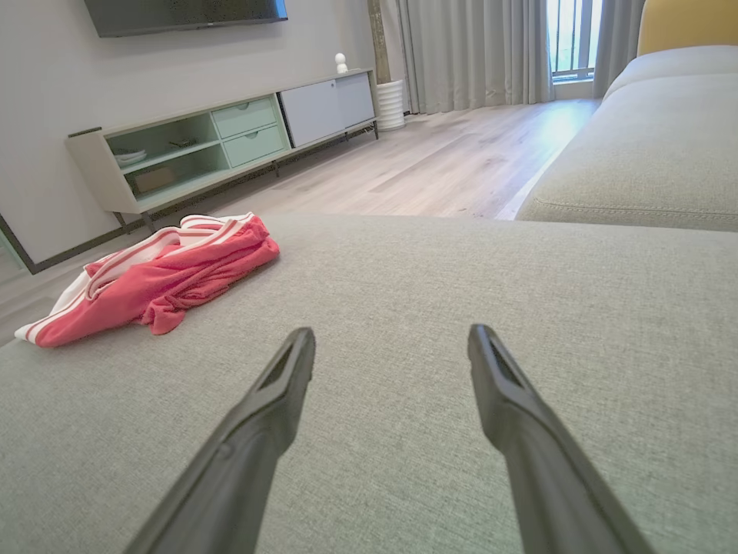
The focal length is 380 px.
Question: Compare the spot at (281,228) with the spot at (224,49): which one is closer to the camera?
A. the spot at (281,228)
B. the spot at (224,49)
Answer: A. the spot at (281,228)

Question: Compare the spot at (240,141) with the spot at (474,68): which one is closer to the camera?
A. the spot at (240,141)
B. the spot at (474,68)
Answer: A. the spot at (240,141)

Question: Compare the spot at (71,238) with the spot at (734,421): which one is closer to the camera?
A. the spot at (71,238)
B. the spot at (734,421)
Answer: B. the spot at (734,421)

Question: What's the distance from my viewpoint to the spot at (138,271)?
A. 0.3 m
B. 0.6 m
Answer: A. 0.3 m

